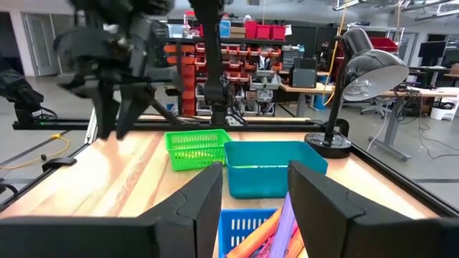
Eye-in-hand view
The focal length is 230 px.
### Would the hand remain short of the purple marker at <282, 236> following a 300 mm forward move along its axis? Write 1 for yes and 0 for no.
0

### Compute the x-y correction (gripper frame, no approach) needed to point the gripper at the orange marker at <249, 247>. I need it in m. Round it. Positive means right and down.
[0.01, 0.16]

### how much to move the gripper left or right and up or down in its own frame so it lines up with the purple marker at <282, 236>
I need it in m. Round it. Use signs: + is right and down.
[0.05, 0.15]

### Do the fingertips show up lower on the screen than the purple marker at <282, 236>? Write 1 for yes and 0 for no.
0

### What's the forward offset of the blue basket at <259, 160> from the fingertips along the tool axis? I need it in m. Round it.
0.36

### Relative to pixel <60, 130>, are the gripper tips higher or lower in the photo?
lower

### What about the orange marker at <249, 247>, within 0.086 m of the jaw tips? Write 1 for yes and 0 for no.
0

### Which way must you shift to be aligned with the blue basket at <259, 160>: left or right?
right

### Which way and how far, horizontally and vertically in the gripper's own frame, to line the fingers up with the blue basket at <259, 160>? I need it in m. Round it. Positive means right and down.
[0.05, 0.19]

